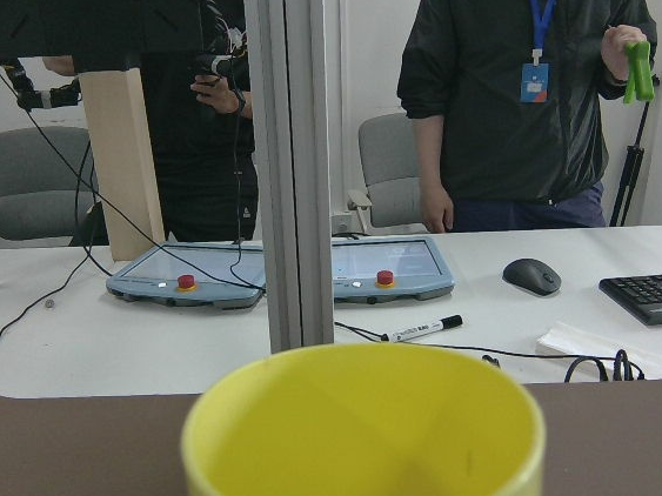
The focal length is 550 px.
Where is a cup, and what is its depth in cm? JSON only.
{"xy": [333, 423], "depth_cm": 13.8}
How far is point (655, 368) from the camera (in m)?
0.746
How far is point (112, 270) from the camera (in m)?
1.134
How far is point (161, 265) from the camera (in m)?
1.077
